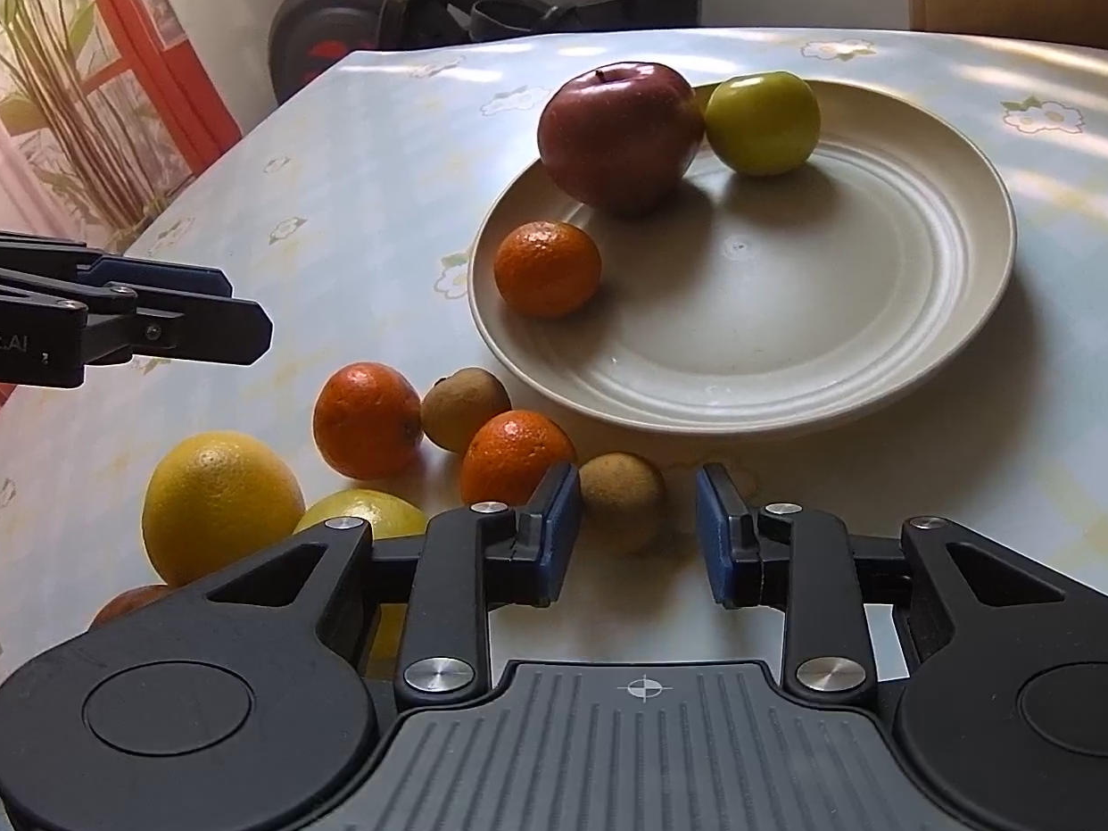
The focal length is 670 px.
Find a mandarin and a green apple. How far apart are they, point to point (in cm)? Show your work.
Mandarin: pixel (549, 270), depth ≈ 22.7 cm
Green apple: pixel (764, 123), depth ≈ 25.5 cm
Offset in the image plane ≈ 10.2 cm
Depth offset = 25.5 − 22.7 = 2.8 cm
Total distance = √(offset in the image plane² + depth offset²) = √(10.2² + 2.8²) = 10.6 cm
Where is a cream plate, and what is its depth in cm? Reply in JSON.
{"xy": [888, 270], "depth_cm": 22.5}
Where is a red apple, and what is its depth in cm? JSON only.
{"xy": [620, 137], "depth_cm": 24.2}
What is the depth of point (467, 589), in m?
0.074
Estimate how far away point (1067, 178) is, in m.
0.246
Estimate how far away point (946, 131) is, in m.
0.240
